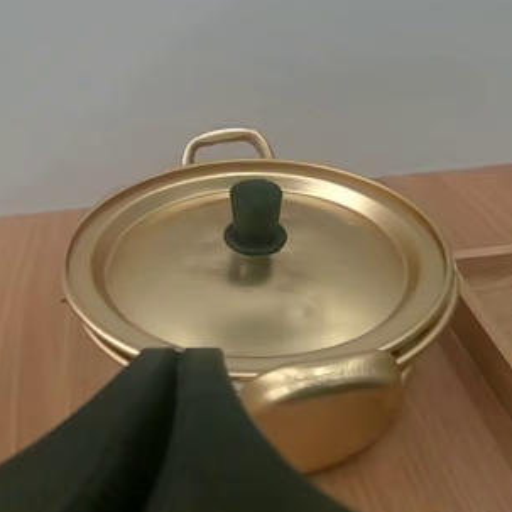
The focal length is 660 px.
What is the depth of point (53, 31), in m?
0.432
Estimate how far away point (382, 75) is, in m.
0.484
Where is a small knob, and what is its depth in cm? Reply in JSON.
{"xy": [256, 218], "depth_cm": 28.0}
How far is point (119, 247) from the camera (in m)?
0.306
